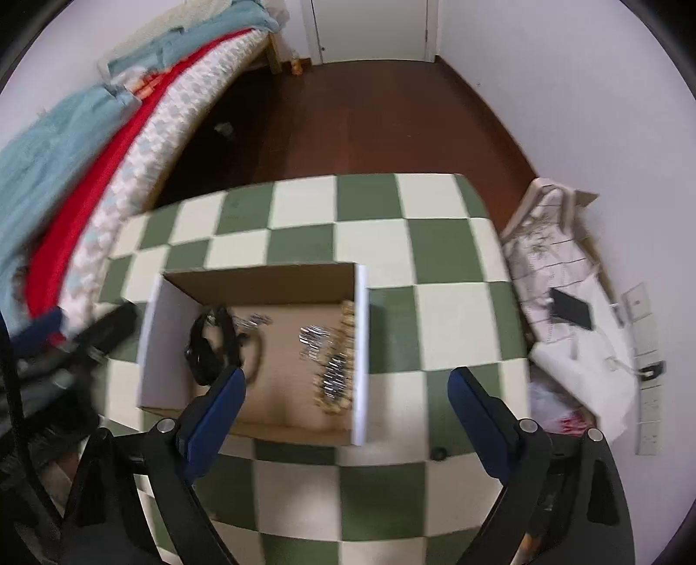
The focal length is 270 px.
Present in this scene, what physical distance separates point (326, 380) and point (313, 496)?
11.0cm

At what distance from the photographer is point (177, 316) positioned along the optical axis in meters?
0.220

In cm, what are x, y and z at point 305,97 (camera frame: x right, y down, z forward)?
(-23.8, -114.7, 123.2)

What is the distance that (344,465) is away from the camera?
0.640 ft

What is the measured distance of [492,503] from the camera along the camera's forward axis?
0.163 m

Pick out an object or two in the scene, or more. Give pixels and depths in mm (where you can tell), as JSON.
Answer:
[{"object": "black wristband", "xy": [204, 348], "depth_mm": 219}, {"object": "black phone", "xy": [570, 313], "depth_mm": 447}, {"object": "wooden bead bracelet", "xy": [343, 348]}, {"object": "silver chain", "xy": [314, 336]}]

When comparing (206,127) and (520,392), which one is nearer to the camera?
(520,392)

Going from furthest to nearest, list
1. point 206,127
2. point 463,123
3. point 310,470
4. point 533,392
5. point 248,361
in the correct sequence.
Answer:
point 206,127 → point 463,123 → point 533,392 → point 248,361 → point 310,470

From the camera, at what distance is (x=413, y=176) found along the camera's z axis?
1.010ft

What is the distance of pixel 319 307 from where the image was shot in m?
0.249

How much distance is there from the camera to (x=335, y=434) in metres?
0.181

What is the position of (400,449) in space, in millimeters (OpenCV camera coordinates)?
(46, 130, 197)

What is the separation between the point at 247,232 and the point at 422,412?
0.870ft

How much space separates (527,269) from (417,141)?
779 millimetres

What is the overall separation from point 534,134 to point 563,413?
98.8cm

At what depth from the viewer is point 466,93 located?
116.1 centimetres

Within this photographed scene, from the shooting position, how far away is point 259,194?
317mm

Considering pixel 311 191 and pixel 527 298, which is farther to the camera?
pixel 527 298
